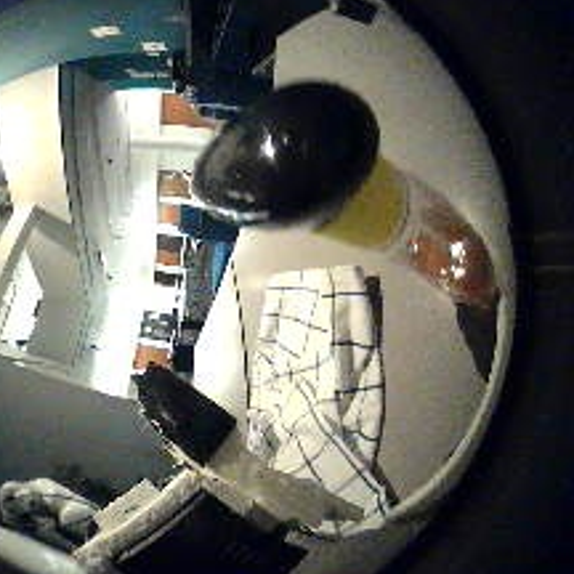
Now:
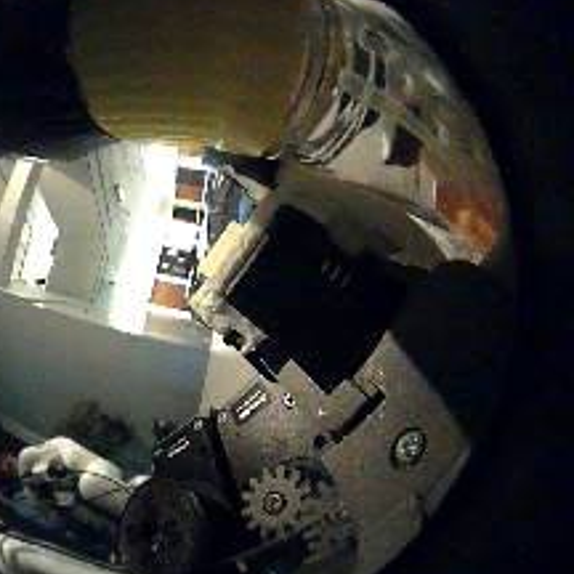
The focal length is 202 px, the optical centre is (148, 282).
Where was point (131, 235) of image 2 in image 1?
[112, 299]
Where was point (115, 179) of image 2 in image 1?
[98, 245]
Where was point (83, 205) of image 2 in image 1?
[67, 271]
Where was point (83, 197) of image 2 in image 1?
[68, 263]
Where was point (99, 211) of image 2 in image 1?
[83, 277]
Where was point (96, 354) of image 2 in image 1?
[77, 417]
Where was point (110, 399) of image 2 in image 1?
[90, 463]
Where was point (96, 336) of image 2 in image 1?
[78, 398]
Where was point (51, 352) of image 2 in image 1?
[30, 413]
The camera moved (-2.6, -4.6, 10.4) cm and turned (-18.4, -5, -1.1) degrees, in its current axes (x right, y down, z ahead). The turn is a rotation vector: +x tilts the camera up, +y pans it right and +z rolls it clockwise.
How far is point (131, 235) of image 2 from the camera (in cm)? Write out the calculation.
Match in image 1: (112, 299)
Lens distortion: small
Without the rotation = (112, 299) rotated by (18.4, 5, 1.1) degrees = (130, 233)
Shift in y = 233 - 235 = -2 px, too small to triangulate
Estimated depth ~ 540.5 cm
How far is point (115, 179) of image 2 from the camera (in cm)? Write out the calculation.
Match in image 1: (98, 245)
Lens distortion: too large to triangulate
Estimated depth ~ 426.1 cm
